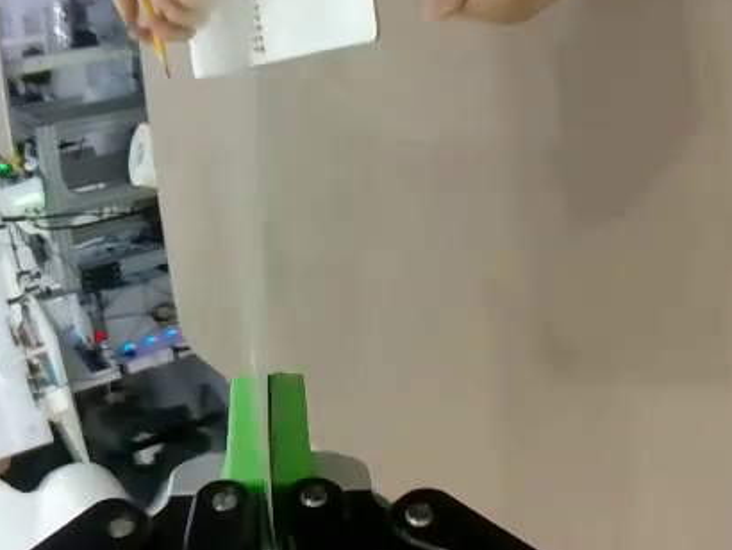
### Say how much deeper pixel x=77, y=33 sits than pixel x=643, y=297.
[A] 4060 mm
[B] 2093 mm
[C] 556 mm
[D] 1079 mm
B

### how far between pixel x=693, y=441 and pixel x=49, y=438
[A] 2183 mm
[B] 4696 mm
A

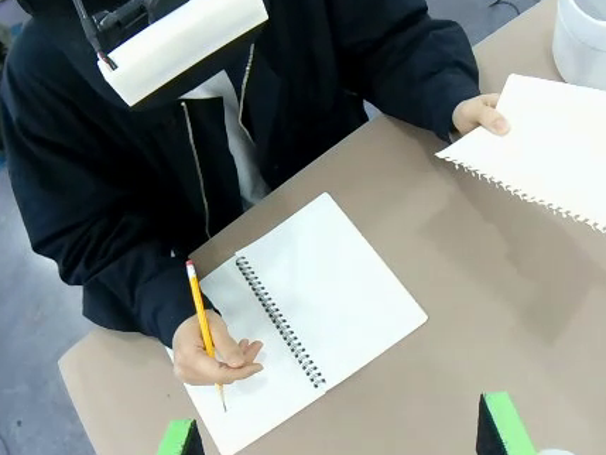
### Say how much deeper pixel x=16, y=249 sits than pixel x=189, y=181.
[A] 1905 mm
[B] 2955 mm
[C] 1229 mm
C

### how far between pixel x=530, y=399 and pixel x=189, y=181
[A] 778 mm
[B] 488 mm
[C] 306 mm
B

